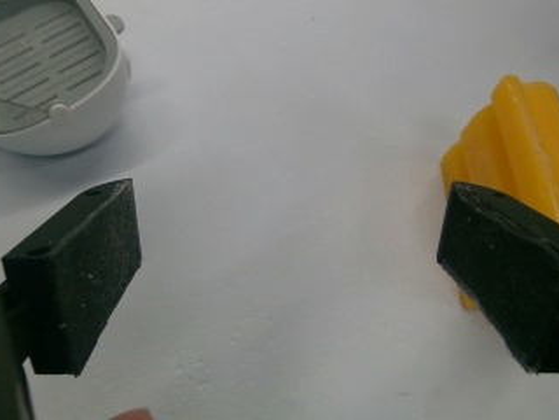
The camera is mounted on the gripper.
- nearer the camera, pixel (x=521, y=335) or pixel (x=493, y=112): pixel (x=521, y=335)
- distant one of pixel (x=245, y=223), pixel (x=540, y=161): pixel (x=245, y=223)
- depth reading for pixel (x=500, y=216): 3.3 in
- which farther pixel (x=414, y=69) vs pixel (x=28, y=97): pixel (x=414, y=69)
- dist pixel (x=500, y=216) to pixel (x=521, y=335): 1.0 in
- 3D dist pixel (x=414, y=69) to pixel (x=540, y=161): 6.9 in
